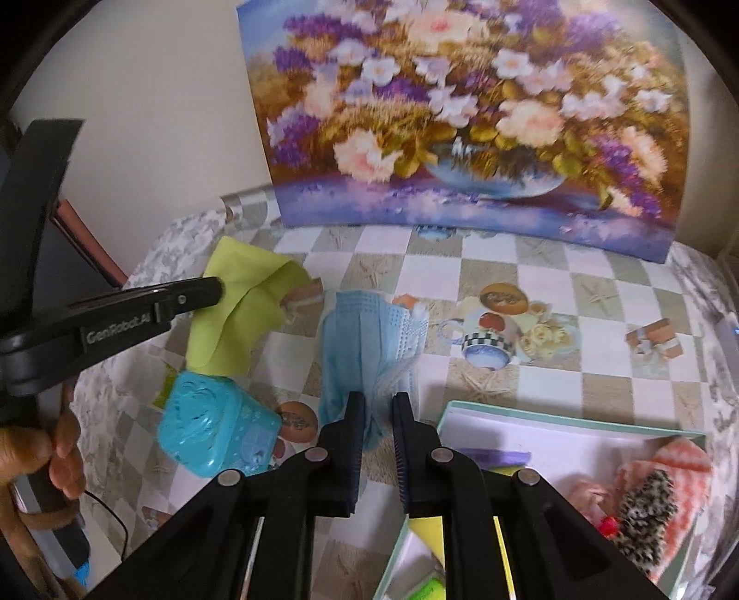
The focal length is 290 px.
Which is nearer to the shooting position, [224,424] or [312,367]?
[224,424]

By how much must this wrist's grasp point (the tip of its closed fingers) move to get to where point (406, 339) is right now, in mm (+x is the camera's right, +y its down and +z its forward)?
(14, -30, 8)

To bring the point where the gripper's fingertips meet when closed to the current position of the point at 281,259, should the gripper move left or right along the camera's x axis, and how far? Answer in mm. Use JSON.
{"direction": "left", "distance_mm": 65}

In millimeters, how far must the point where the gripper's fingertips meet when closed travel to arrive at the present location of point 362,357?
23

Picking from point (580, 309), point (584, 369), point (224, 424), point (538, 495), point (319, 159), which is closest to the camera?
point (538, 495)

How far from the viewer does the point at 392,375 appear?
130 millimetres

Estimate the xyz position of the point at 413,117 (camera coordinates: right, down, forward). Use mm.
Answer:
(43, -234, 255)

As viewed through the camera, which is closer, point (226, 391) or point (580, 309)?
point (226, 391)

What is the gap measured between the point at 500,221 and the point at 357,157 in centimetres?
19.4

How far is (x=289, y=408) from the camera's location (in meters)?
0.259

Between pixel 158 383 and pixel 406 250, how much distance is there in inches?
12.76

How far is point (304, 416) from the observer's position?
253mm

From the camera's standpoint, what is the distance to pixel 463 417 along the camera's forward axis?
0.217 meters

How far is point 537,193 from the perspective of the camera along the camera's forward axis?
0.874 ft

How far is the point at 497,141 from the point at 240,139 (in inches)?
17.18

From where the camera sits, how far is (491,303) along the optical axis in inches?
10.67

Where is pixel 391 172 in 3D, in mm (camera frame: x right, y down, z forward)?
(21, -186, 311)

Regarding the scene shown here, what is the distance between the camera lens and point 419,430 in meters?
0.094

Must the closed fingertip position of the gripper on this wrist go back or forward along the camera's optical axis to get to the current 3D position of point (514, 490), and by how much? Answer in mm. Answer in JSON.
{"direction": "back", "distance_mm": 67}

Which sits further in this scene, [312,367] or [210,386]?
[312,367]

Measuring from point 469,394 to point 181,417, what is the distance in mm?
240

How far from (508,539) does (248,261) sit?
19.9cm

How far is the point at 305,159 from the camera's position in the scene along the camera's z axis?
1.073 feet

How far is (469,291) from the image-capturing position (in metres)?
0.284

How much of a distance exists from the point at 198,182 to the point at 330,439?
0.669m

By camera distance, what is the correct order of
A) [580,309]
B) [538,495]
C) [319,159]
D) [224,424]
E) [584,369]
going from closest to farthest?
1. [538,495]
2. [224,424]
3. [584,369]
4. [580,309]
5. [319,159]

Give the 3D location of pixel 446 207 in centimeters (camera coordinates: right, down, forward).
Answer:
(8.8, -14.5, 32.1)
